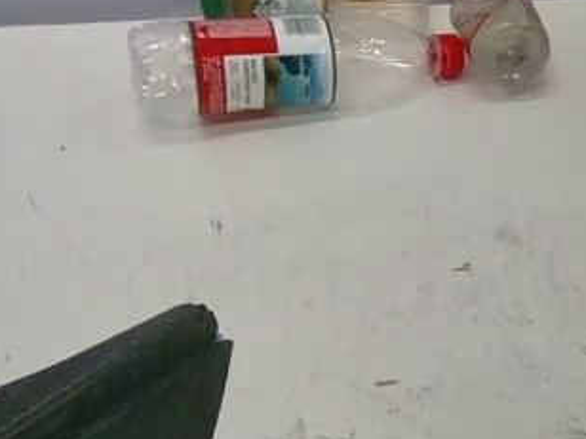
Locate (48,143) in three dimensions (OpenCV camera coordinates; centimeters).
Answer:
(-15.6, -5.0, 59.9)

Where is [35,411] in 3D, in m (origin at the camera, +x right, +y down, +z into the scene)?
(-0.028, 0.022, 0.102)

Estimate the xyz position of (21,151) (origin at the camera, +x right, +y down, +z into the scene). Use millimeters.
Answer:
(-171, -45, 595)

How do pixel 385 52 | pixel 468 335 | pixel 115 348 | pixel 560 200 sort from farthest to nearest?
1. pixel 385 52
2. pixel 560 200
3. pixel 468 335
4. pixel 115 348

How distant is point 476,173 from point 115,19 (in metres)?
0.33

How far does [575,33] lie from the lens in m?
0.64

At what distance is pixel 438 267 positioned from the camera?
0.49 metres

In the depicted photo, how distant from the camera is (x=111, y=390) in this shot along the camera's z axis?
0.11 m

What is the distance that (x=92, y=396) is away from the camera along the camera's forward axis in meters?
0.11

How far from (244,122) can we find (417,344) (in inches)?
8.67

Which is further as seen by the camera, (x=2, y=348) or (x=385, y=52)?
(x=385, y=52)

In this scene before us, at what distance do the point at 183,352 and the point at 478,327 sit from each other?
0.35 meters

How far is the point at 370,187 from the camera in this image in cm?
54.5

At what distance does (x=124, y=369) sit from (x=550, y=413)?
35.1cm

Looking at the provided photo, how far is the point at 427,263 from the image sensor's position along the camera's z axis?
0.50 m

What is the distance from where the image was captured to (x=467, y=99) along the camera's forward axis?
1.957 ft

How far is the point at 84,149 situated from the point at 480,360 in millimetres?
304

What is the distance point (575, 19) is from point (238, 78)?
0.963 feet

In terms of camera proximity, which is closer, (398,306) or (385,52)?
(398,306)

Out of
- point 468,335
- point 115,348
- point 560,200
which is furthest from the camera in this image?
point 560,200

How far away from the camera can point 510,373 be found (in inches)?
17.31

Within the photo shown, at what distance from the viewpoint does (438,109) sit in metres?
0.59

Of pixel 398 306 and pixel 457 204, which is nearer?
pixel 398 306
